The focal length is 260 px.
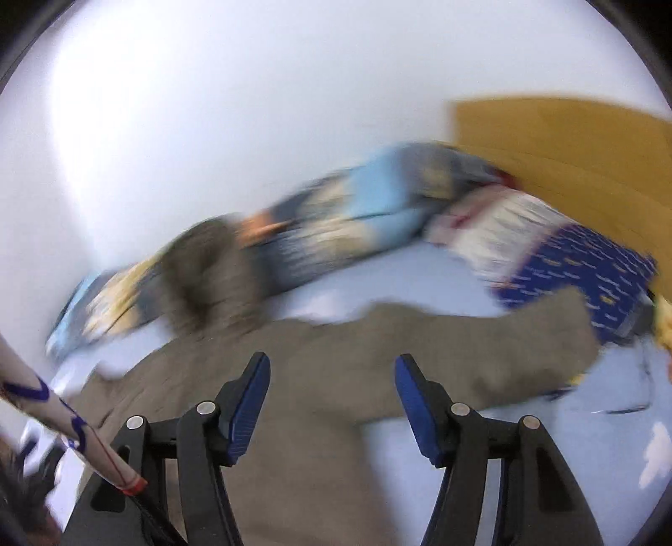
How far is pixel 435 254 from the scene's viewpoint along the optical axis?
534 millimetres

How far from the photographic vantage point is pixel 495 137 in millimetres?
647

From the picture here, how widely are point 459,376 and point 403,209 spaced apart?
0.42m

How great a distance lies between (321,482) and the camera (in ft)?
0.59

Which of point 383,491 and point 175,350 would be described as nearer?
point 383,491

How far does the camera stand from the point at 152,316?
643 mm

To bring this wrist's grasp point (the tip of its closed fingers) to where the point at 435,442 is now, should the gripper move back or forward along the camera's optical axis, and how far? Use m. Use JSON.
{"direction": "back", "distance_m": 0.068}

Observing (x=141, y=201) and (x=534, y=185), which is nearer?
(x=534, y=185)

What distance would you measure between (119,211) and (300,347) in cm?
121.6

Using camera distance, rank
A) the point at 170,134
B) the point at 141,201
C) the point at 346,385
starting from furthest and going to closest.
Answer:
the point at 141,201 → the point at 170,134 → the point at 346,385

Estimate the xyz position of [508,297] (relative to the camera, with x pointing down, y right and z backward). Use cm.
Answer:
(1.4, 29.4, -35.8)

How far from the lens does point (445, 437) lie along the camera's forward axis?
63mm

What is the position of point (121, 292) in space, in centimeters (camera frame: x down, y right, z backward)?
(1.2, -66.8, -61.2)

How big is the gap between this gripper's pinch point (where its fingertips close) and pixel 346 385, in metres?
0.16

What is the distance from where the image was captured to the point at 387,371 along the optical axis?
0.925 ft

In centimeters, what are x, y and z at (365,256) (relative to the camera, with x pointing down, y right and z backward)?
(-7.7, 7.9, -61.0)

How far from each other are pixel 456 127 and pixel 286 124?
2.338 feet

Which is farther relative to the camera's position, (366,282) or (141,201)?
(141,201)

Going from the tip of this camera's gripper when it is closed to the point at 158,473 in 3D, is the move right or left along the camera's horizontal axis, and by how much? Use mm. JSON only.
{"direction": "left", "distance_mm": 53}

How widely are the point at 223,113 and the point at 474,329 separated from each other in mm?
1080

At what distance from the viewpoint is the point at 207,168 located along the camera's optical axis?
34.69 inches

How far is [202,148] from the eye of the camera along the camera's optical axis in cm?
83.4

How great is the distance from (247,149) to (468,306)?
0.95 m

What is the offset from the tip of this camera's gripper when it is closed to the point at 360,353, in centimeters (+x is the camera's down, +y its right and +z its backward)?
(4.2, 3.3, -17.4)

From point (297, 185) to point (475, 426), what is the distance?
3.417 ft

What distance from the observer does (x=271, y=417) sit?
0.25 meters

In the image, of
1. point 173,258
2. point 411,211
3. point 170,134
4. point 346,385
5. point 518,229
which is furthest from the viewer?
point 170,134
